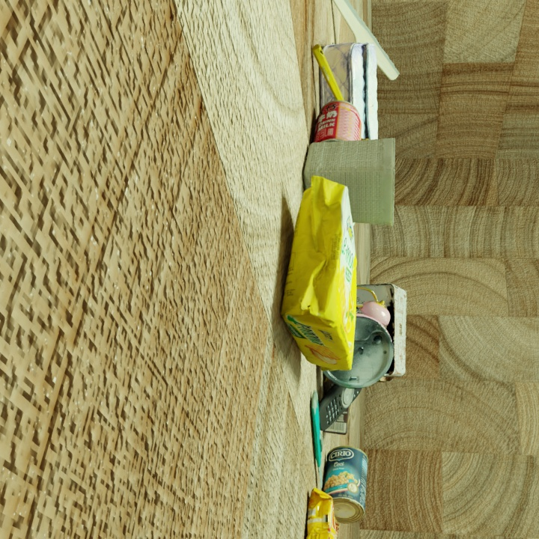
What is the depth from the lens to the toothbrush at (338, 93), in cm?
98.4
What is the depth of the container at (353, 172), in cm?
89.5
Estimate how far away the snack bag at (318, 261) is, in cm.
78.9
